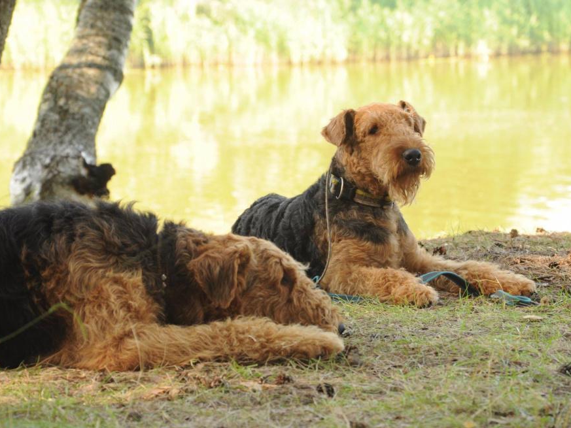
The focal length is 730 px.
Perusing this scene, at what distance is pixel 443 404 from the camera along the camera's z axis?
9.98 feet

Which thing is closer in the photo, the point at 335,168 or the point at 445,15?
the point at 335,168

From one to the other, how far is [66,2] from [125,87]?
7.12 meters

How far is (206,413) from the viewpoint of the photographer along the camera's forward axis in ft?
10.3

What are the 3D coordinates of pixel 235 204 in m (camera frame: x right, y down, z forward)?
(-0.94, -0.17, 13.59)

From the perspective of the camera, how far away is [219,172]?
1672 cm

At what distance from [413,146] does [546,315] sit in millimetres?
1624

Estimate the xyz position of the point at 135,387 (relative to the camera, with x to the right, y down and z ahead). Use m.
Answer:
(-0.72, 0.84, 3.53)

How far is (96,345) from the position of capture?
3822mm

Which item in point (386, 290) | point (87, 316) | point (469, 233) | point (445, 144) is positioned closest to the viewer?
point (87, 316)

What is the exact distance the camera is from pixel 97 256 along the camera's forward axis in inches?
154

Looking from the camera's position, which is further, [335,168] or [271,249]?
[335,168]

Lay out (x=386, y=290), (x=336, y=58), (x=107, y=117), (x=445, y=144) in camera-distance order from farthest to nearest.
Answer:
(x=336, y=58), (x=107, y=117), (x=445, y=144), (x=386, y=290)

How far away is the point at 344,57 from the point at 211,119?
91.6 ft

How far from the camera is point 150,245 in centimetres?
404

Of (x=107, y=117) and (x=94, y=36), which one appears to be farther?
(x=107, y=117)

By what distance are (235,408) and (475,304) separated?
2662mm

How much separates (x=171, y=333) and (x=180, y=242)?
20.6 inches

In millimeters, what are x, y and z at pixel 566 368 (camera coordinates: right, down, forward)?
(1327, 730, 3411)

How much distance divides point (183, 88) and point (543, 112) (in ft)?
60.0

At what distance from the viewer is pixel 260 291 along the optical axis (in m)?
4.10

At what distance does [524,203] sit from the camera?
13.2 m

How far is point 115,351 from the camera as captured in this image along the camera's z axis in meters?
3.78
